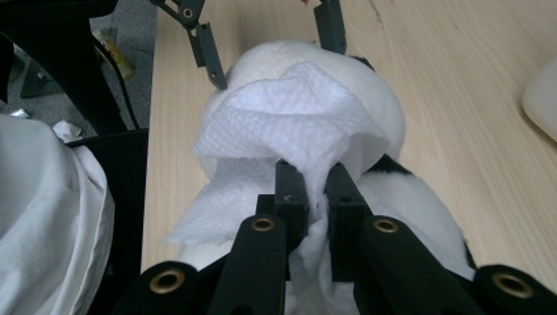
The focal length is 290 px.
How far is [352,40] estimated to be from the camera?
1.042 ft

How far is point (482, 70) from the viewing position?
0.291 metres

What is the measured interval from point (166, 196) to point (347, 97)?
0.183m

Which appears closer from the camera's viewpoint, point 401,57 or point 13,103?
point 401,57

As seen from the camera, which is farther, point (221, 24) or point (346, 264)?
point (221, 24)

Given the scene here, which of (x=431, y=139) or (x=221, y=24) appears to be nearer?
(x=431, y=139)

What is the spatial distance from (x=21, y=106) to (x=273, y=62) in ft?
4.589

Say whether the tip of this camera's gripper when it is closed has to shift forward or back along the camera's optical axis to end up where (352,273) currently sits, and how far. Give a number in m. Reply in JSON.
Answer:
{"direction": "back", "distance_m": 0.036}

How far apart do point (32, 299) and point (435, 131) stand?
1.269 ft

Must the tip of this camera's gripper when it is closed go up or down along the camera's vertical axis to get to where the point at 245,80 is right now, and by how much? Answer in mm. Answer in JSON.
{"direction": "up", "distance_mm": 53}

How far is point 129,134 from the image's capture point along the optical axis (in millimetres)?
509

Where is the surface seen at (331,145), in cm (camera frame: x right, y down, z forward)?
(1.8, -0.4, 9.8)

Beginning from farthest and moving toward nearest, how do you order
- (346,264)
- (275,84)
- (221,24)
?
(221,24) → (275,84) → (346,264)

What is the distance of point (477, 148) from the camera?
25.2 cm

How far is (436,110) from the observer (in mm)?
271

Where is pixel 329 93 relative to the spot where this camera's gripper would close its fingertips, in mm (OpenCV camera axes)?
(14, -35, 15)

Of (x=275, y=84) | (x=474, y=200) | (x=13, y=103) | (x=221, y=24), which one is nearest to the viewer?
(x=275, y=84)

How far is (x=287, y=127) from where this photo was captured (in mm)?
106

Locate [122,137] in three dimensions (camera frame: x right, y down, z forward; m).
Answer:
(-0.275, -0.036, 0.501)

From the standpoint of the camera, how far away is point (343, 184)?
0.086 metres

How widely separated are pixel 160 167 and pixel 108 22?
1418 mm

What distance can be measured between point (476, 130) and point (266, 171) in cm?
23.2

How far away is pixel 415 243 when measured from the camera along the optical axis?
63mm

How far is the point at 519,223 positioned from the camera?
222mm

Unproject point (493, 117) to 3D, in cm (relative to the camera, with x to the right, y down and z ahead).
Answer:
(20.1, -3.8, 26.6)

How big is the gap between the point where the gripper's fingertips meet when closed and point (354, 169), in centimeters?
2.4

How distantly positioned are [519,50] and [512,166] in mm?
144
